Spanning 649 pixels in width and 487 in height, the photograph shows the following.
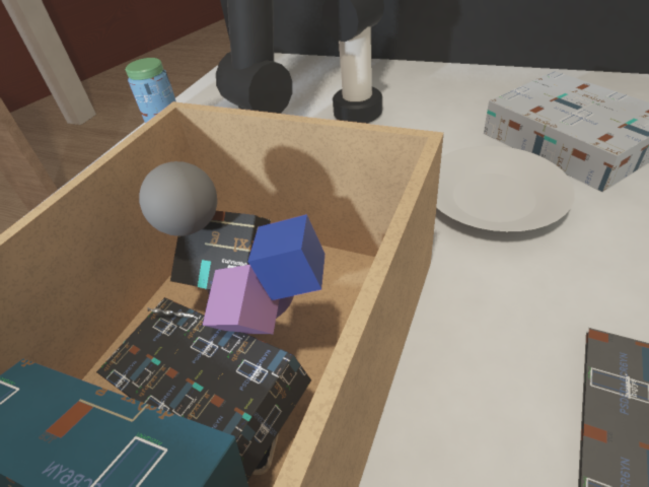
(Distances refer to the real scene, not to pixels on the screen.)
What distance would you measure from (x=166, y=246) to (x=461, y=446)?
0.37 metres

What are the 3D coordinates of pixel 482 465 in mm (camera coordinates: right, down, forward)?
(125, 176, 356)

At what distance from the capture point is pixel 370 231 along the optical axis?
19.86 inches

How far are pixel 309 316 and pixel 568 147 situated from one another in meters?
0.41

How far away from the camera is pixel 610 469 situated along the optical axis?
337 mm

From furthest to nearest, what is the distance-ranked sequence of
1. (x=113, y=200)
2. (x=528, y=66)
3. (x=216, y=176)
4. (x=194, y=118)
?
(x=528, y=66)
(x=216, y=176)
(x=194, y=118)
(x=113, y=200)

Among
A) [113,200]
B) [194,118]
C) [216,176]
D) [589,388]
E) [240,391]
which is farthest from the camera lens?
[216,176]

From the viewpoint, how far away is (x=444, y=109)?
0.78 m

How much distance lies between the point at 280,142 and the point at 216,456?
310 mm

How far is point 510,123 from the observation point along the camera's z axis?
2.146ft

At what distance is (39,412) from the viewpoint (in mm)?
298

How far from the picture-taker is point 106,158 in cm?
42.4

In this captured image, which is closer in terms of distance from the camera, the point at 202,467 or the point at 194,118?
the point at 202,467

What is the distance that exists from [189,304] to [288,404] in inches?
8.24

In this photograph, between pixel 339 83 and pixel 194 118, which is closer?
pixel 194 118

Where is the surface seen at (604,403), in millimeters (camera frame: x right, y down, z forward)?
(234, 133, 373)

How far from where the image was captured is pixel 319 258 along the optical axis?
0.35 meters

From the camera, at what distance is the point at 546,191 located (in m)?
0.58

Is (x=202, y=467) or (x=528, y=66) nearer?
(x=202, y=467)

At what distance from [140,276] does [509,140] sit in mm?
545

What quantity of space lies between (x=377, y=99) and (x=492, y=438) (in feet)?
1.83

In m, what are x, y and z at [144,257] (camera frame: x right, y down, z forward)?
(-0.198, 0.015, 0.492)

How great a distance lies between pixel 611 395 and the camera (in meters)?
0.38
